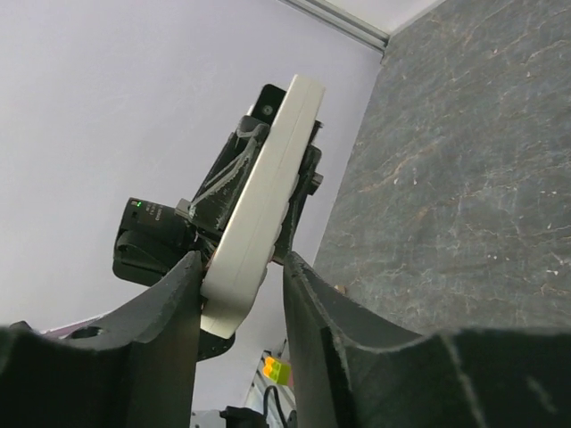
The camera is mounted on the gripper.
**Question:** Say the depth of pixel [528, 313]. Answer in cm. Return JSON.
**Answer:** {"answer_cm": 35.0}

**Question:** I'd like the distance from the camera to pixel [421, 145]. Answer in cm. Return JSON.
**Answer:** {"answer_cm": 57.8}

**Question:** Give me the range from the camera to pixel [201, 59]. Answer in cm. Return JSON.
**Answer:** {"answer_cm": 75.5}

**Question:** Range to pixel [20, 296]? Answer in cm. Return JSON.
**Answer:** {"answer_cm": 66.6}

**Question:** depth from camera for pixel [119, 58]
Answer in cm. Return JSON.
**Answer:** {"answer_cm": 70.5}

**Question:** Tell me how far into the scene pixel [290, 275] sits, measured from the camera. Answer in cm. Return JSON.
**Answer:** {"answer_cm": 12.2}

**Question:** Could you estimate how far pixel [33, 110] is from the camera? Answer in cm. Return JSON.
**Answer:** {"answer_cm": 66.0}

